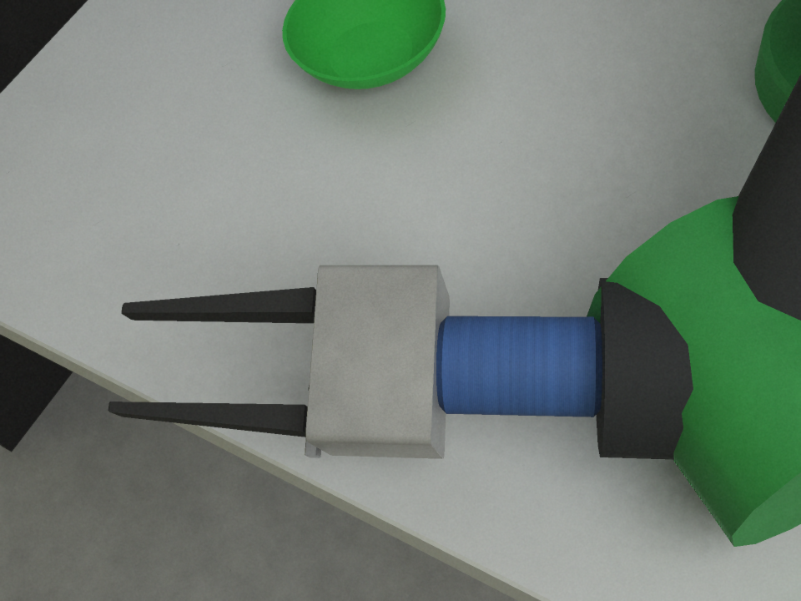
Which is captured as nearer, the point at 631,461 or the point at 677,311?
the point at 677,311

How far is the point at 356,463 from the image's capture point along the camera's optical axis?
0.521 meters

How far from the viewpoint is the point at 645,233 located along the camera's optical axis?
0.571 metres

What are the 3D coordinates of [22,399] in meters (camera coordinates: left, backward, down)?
(0.538, -1.339, 0.141)

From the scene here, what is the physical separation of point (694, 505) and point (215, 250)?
331mm

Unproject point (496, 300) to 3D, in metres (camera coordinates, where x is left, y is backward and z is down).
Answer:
(-0.057, -0.561, 0.000)

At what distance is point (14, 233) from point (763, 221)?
48.8cm

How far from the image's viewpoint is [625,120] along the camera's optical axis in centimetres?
61.8

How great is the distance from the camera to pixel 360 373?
16.95 inches

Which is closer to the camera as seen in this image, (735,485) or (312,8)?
(735,485)

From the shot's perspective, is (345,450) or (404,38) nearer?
(345,450)

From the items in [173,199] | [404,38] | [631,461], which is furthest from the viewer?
[404,38]

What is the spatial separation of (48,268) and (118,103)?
146mm

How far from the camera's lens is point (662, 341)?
40.1 centimetres

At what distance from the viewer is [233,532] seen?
1.246 meters

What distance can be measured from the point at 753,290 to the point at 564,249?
0.615ft

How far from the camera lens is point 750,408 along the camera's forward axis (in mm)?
377

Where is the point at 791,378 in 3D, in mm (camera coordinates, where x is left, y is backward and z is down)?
(-155, -373, 31)

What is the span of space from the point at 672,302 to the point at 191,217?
0.346 m

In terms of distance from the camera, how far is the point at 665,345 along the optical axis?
400mm

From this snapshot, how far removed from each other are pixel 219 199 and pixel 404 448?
27.2 centimetres

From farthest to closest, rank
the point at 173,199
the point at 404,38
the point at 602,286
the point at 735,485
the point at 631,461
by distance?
the point at 404,38 → the point at 173,199 → the point at 631,461 → the point at 602,286 → the point at 735,485

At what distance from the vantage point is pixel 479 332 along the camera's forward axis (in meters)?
0.436
